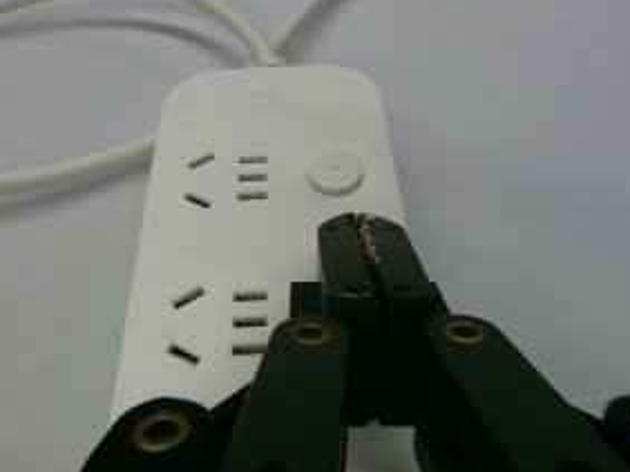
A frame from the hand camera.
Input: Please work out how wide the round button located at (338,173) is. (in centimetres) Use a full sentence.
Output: For the round button located at (338,173), the width is 1.3 centimetres.
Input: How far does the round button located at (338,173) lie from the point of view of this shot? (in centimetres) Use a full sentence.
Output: The distance from the camera to the round button located at (338,173) is 12.1 centimetres.
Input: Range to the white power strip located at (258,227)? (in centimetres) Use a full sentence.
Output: The white power strip located at (258,227) is at a depth of 11.5 centimetres.
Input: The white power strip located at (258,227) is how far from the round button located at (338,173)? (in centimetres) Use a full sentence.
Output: The straight-line distance between the round button located at (338,173) and the white power strip located at (258,227) is 2.4 centimetres.
